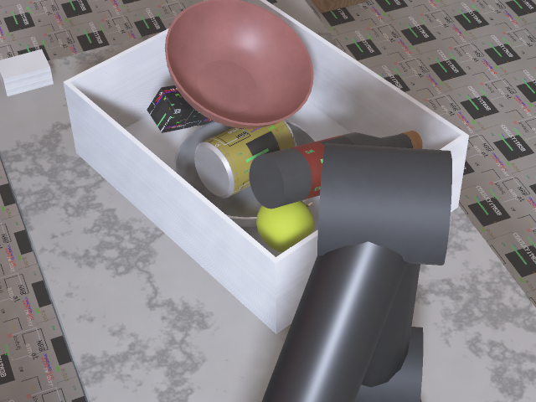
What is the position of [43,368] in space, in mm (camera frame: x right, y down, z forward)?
(-441, 328, 2183)

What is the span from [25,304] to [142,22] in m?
0.98

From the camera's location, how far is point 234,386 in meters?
1.20

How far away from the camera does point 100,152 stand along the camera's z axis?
4.587 feet

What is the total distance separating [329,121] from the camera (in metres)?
1.50

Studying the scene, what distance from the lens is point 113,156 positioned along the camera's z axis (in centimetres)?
136.9

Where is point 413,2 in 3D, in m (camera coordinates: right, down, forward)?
(0.394, -0.537, 3.021)

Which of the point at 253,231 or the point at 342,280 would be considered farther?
the point at 253,231

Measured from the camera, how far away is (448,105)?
2.72 m

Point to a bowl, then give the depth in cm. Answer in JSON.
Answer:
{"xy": [238, 64], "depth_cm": 141.9}

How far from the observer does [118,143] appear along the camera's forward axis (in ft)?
4.39

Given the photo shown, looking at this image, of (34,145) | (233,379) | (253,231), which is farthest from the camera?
(34,145)

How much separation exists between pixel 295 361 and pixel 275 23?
648 millimetres

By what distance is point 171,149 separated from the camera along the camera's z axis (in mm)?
1462

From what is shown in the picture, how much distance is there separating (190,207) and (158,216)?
0.10 metres

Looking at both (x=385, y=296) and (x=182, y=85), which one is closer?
(x=385, y=296)

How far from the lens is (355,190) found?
0.84 meters

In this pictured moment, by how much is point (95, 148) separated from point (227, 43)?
215 mm
